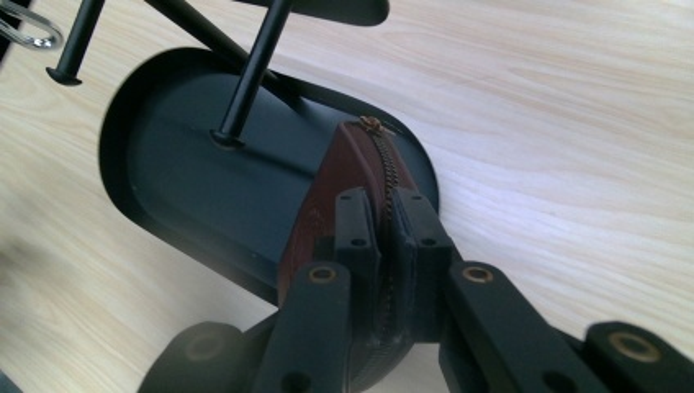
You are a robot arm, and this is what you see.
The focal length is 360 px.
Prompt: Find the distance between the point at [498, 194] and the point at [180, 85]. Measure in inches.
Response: Somewhere around 11.2 inches.

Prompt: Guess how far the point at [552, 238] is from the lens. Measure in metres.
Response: I'd say 0.226 metres.

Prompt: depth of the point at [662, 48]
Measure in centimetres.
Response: Estimated at 22.3 centimetres.

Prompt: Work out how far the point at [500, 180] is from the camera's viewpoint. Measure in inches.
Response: 9.4 inches.

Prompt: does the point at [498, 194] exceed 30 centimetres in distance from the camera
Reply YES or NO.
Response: NO.

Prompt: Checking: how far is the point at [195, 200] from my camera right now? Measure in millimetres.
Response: About 303 millimetres.

